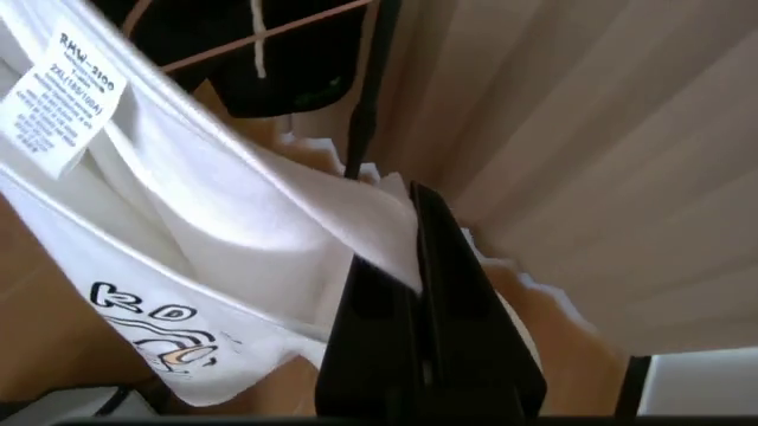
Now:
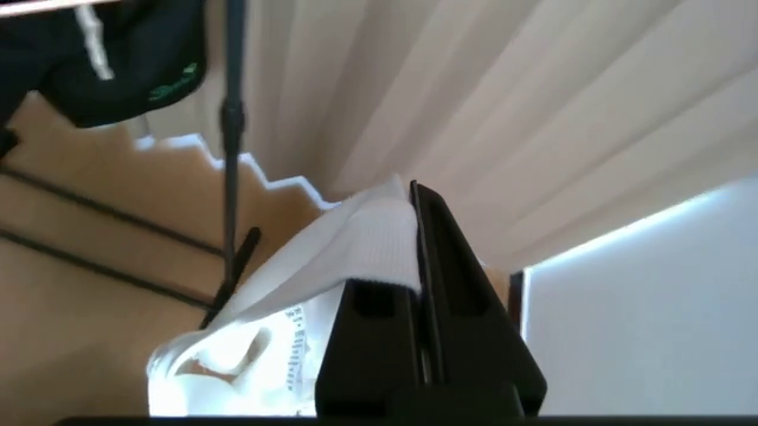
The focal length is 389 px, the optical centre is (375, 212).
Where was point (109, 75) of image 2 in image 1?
[263, 74]
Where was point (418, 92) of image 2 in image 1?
[558, 131]
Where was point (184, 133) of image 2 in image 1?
[320, 136]
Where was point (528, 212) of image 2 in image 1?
[669, 289]
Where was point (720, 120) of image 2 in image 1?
out of view
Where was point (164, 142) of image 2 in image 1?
[302, 140]
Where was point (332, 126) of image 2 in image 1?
[457, 152]
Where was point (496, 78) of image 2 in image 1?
[658, 128]
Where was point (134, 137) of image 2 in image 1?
[279, 132]
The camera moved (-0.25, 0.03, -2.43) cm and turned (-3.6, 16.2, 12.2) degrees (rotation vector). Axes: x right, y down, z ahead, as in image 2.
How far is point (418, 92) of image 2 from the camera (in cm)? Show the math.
In image 1: (558, 131)
Lens distortion: small
With the camera's turn undone = (558, 131) rotated by (3.6, -16.2, -12.2) degrees = (417, 89)
Disparity in y = 89 - 92 = -3 px, too small to triangulate
Depth by eye ≈ 92.0 cm
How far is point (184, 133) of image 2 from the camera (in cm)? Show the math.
In image 1: (320, 136)
Lens distortion: small
With the camera's turn undone = (320, 136) rotated by (3.6, -16.2, -12.2) degrees = (179, 129)
Disparity in x = 179 - 184 = -5 px, too small to triangulate
Depth by eye ≈ 125.2 cm
